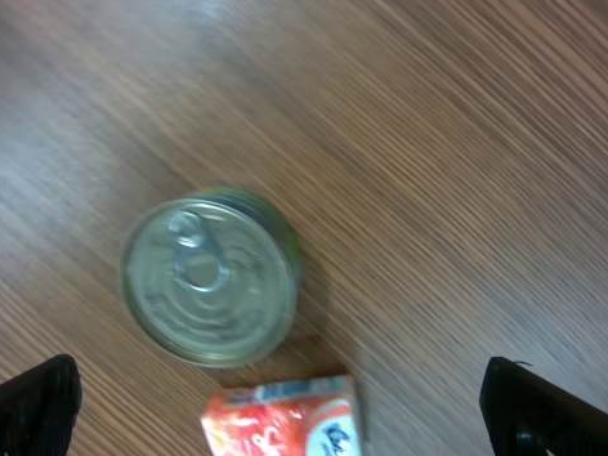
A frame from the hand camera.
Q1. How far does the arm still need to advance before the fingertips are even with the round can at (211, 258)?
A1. 8.0 centimeters

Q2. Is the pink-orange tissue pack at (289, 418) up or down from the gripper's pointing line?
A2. down

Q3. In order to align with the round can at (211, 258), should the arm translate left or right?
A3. left

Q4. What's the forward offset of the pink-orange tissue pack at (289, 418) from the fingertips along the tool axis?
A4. 6.3 centimeters

